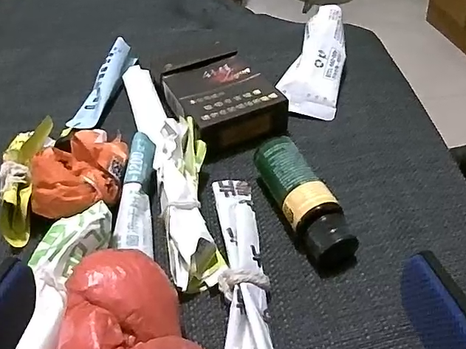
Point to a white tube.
(x=317, y=65)
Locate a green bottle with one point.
(x=302, y=201)
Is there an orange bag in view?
Yes.
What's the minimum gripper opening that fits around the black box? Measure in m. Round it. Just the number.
0.06
